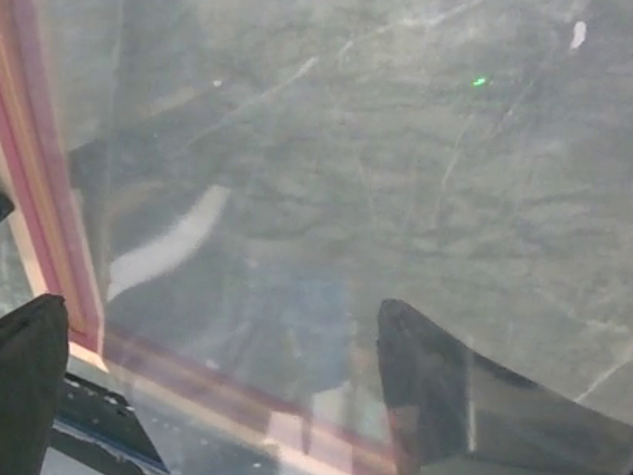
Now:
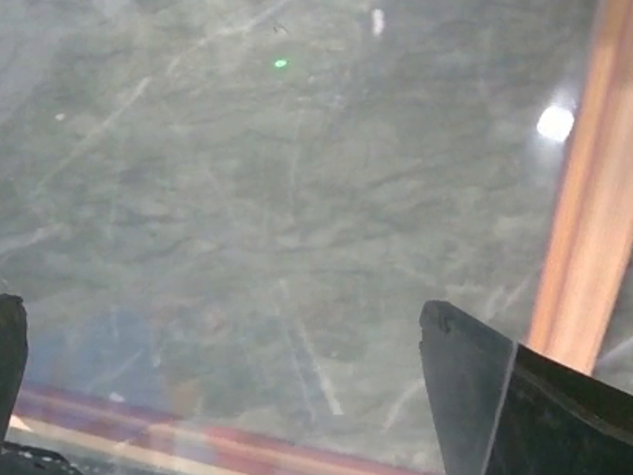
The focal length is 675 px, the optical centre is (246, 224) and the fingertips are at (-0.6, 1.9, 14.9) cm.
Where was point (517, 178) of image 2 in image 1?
out of view
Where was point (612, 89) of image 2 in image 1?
out of view
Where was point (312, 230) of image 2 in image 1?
[454, 238]
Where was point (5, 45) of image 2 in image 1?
[177, 5]
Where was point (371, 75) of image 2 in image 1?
[558, 89]
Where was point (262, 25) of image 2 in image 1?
[451, 21]
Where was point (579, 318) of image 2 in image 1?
out of view
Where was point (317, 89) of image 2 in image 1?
[494, 95]
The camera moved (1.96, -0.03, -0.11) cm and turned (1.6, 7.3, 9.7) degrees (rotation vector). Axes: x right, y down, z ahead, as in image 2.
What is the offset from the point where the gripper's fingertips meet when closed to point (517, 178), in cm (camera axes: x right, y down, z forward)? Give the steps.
Same point in image 1: out of view, so can't triangulate
Depth by eye ≈ 21.5 cm
Right of the camera = (x − centre x) × depth ÷ focal length = (517 − 246) × 21.5 ÷ 675 = 8.6 cm
Down from the camera = (y − centre y) × depth ÷ focal length = (178 − 224) × 21.5 ÷ 675 = -1.5 cm
From the fingertips = (right, down, depth) − fingertips = (8.6, -1.5, 21.5) − (-0.6, 1.9, 14.9) = (9.2, -3.4, 6.6) cm
Would the fingertips close on that exact spot? no
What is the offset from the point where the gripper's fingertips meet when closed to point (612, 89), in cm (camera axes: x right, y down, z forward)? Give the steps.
Same point in image 1: out of view, so can't triangulate
Depth by eye ≈ 17.8 cm
Right of the camera = (x − centre x) × depth ÷ focal length = (612 − 246) × 17.8 ÷ 675 = 9.7 cm
Down from the camera = (y − centre y) × depth ÷ focal length = (89 − 224) × 17.8 ÷ 675 = -3.6 cm
From the fingertips = (right, down, depth) − fingertips = (9.7, -3.6, 17.8) − (-0.6, 1.9, 14.9) = (10.3, -5.5, 2.9) cm
Would the fingertips close on that exact spot? no
